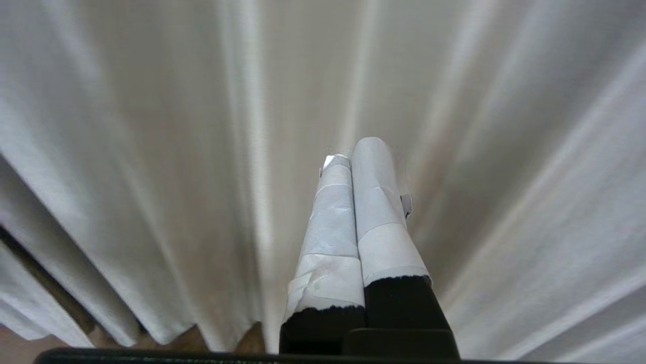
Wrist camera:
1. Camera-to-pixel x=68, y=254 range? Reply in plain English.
Maybe 65.3 cm.
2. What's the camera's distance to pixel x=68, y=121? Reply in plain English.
It's roughly 42.7 cm from the lens.
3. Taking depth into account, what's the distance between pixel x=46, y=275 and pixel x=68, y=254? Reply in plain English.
approx 10.4 cm
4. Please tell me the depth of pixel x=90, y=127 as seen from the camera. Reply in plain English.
Maybe 43.7 cm.
